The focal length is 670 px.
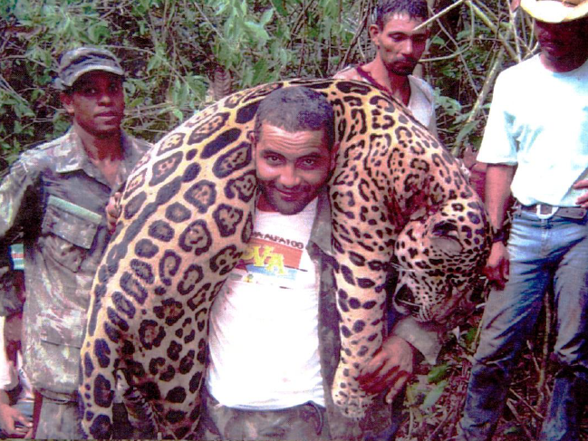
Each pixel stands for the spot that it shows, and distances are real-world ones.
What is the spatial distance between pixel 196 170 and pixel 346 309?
659mm

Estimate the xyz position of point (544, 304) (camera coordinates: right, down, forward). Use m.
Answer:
(0.91, 0.31, 2.42)

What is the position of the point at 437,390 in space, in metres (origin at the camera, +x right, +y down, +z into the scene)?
(0.56, 0.67, 2.61)

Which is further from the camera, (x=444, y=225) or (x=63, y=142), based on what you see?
(x=63, y=142)

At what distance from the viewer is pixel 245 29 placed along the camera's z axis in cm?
264

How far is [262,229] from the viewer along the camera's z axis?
219 centimetres

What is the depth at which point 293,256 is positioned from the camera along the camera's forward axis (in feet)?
7.16

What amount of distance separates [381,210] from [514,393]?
38.8 inches

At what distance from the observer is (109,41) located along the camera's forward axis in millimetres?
2684

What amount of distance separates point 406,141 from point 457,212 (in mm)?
283

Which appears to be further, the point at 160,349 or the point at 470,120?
the point at 470,120

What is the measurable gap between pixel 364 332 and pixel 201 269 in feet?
1.89

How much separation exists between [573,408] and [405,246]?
0.94 m

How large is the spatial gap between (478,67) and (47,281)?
73.9 inches

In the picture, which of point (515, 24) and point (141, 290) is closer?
point (141, 290)

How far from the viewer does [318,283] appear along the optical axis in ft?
7.16

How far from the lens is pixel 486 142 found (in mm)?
2443

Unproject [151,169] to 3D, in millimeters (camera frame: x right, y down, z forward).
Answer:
(-453, -162, 2118)

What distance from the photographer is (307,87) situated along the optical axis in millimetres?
2172

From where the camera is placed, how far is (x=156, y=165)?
2124 mm

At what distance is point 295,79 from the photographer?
2.33 metres
